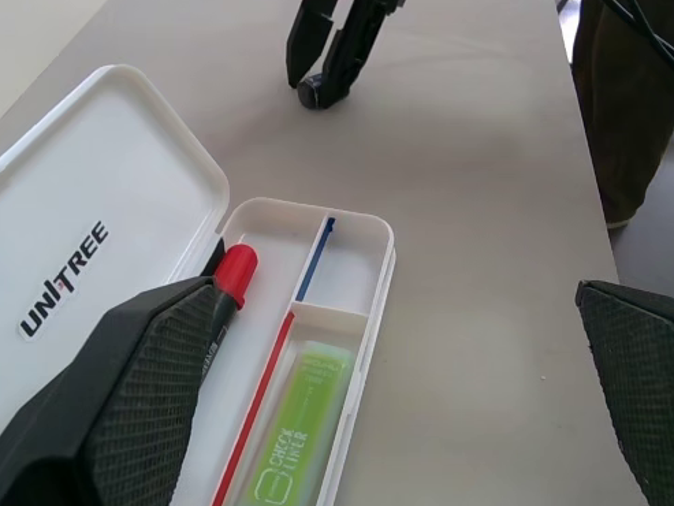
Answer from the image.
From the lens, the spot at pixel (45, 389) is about 6.5 cm away.
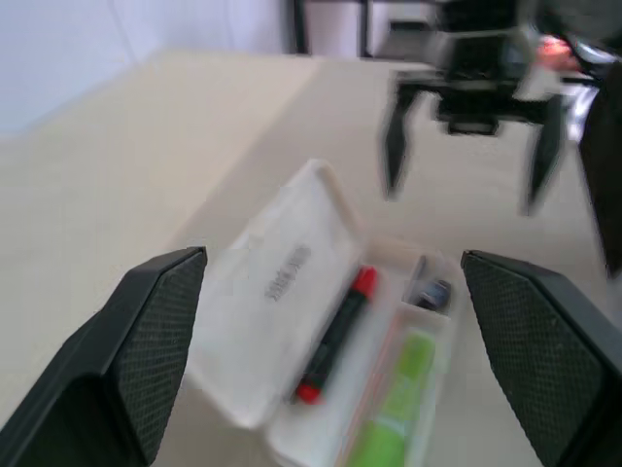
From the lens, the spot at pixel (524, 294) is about 7.5 cm away.
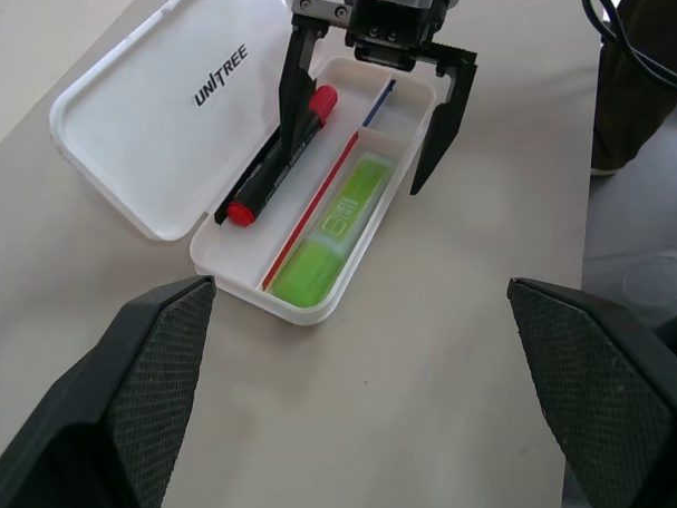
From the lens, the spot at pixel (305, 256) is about 26.7 cm away.
